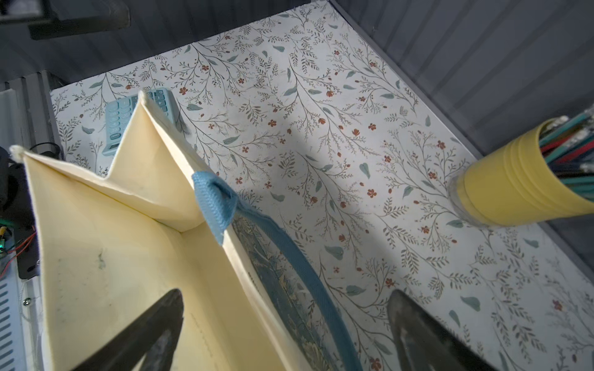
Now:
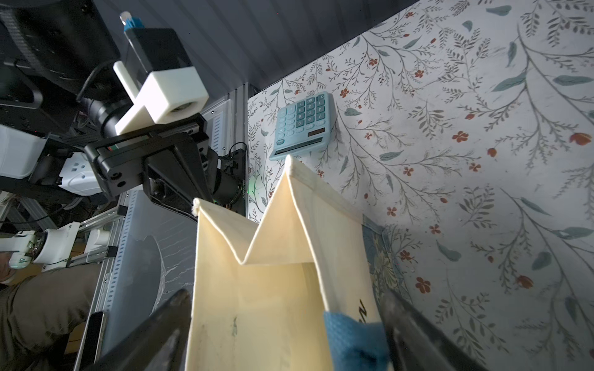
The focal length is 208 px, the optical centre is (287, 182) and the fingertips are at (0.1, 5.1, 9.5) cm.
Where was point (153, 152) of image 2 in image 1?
out of view
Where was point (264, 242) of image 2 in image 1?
[126, 163]
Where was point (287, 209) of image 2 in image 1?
[146, 135]
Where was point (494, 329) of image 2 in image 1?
[306, 232]
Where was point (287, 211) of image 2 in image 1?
[146, 137]
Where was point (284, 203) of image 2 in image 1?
[142, 128]
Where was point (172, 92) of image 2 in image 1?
out of view
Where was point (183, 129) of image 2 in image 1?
out of view
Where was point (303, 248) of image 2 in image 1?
[168, 184]
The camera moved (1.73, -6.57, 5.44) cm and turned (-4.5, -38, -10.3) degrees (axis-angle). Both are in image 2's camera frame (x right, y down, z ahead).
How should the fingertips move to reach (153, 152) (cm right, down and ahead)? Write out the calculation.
Same point in image 1: out of view, so can't triangulate
Depth ≈ 17.1 cm
Right of the camera ≈ -11.0 cm
Down from the camera ≈ -2.2 cm
From the fingertips = (right, down, depth) − fingertips = (-11.0, -2.2, 17.1) − (0.1, 5.1, 9.5) = (-11.1, -7.3, 7.6) cm
Is that point where the fingertips would close? no
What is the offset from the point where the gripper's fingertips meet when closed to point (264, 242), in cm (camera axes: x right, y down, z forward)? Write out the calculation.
Same point in image 1: (126, 163)
Lens distortion: small
With the camera's turn undone = (126, 163) rotated by (4.5, 38, 10.3) degrees = (292, 140)
Parallax in y = 140 − 242 = -102 px
Pixels from centre = 140 − 182 = -42 px
Depth = (focal length × move down − pixels from centre × move ahead) / parallax = (208 × (-6.57) − (-42) × 5.44) / (-102) = (-1366.56 − (-228.48)) / (-102) = -1138.08 / (-102) = 11.2 cm
Right of the camera ≈ -1.3 cm
Down from the camera ≈ 3.0 cm
From the fingertips = (right, down, depth) − fingertips = (-1.3, 3.0, 11.2) − (0.1, 5.1, 9.5) = (-1.4, -2.1, 1.7) cm
Is that point where the fingertips would close? no
